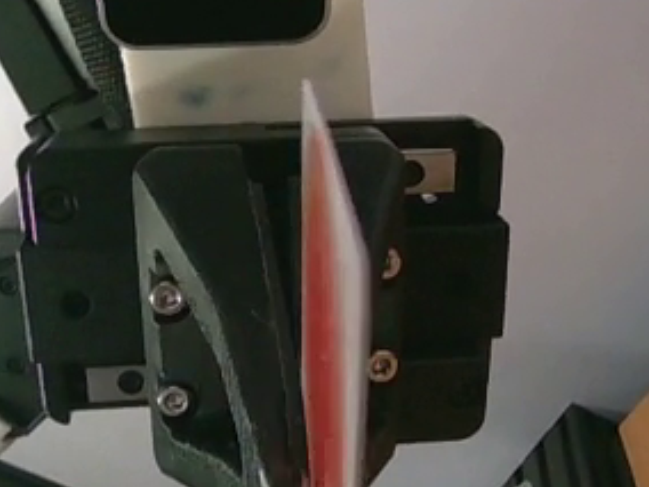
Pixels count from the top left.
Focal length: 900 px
1. Tell me which of the spot at x=529, y=474 and the spot at x=380, y=24 sits nearer to the lens.
spot at x=380, y=24
2. Less than 3 inches between the lens and the spot at x=186, y=264? Yes or no?
No.
3. What is the depth value of the spot at x=567, y=275? Use inches. Number only.
24.2
4. What's farther from the viewpoint: the spot at x=140, y=435 or the spot at x=7, y=120?
spot at x=140, y=435
5. What's the distance to the spot at x=108, y=387 from the camera position? Use inches. Number only.
7.6
6. Can you measure the spot at x=7, y=120 to the spot at x=380, y=24? Use inches. Number only.
9.7
7. How far is the spot at x=140, y=435 located from the spot at x=567, y=275? Use inches. Number only.
13.8
